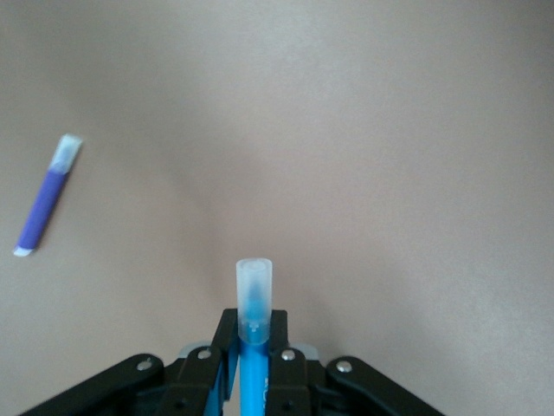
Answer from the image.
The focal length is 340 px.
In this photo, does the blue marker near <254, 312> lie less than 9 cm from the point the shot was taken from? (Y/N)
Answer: N
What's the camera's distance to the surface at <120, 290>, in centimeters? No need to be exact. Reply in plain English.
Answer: The camera sees the surface at <120, 290> at a depth of 33 cm.
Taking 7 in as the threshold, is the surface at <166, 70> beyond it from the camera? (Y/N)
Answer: Y
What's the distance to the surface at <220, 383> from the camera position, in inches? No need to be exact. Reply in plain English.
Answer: In camera coordinates, the surface at <220, 383> has a depth of 5 in.
